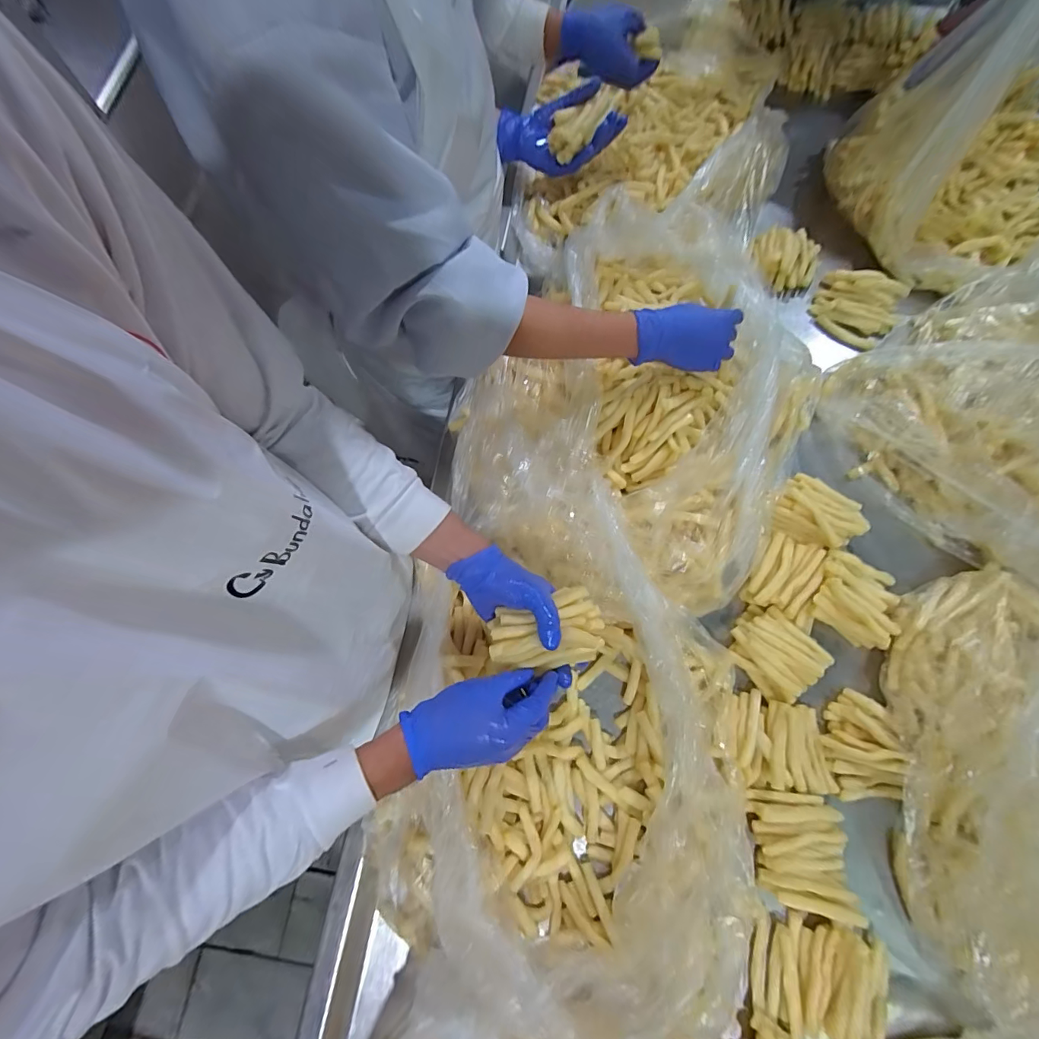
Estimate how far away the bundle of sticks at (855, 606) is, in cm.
59.1
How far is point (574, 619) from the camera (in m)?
0.438
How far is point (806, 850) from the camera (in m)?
0.505
